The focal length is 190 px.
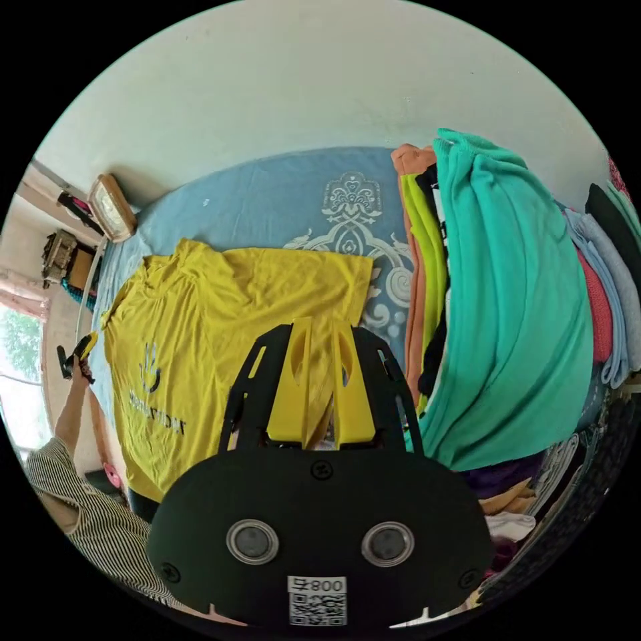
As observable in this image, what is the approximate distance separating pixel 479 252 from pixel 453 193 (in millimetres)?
59

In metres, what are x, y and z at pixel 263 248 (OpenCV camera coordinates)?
(-0.113, -0.148, 0.327)

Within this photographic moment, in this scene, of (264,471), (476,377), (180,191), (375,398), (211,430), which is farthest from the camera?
(180,191)

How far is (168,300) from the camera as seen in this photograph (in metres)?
0.372

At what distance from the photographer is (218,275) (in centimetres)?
33.3

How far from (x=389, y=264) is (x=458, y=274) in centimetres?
16.6

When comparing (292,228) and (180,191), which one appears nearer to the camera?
(292,228)

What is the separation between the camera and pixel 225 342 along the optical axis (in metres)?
0.309

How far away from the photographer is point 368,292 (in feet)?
0.899

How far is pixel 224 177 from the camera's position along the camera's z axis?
40.1 cm

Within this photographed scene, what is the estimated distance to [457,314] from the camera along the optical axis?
4.54 inches

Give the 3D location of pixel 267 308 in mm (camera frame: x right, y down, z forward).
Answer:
(-93, -30, 302)

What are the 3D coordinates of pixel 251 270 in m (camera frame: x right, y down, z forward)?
(-0.132, -0.104, 0.322)

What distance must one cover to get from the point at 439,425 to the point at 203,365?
379 millimetres

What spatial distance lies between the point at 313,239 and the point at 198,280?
0.261m

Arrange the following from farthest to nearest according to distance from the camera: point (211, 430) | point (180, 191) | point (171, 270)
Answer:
point (180, 191) > point (171, 270) > point (211, 430)

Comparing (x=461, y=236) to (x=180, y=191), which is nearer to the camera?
(x=461, y=236)

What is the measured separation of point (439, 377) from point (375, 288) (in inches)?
6.58

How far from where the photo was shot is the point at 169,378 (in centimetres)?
33.7

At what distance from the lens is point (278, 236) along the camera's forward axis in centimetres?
32.3

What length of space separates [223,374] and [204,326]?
10.6cm

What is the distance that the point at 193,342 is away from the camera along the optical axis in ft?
1.080
